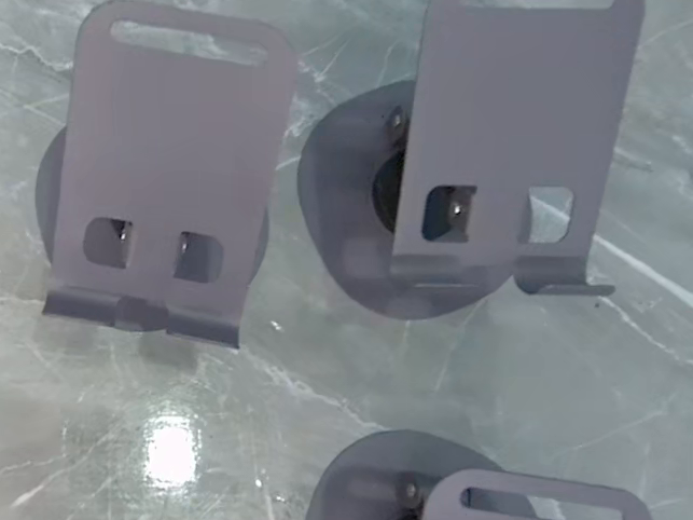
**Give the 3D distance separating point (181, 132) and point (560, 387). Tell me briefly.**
approx 17.2 cm

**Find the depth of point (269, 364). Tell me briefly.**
Around 26.5 cm.

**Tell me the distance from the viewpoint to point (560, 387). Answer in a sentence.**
The camera is 29.9 cm from point (560, 387).

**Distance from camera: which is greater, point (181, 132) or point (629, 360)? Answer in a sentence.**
The farther one is point (629, 360).

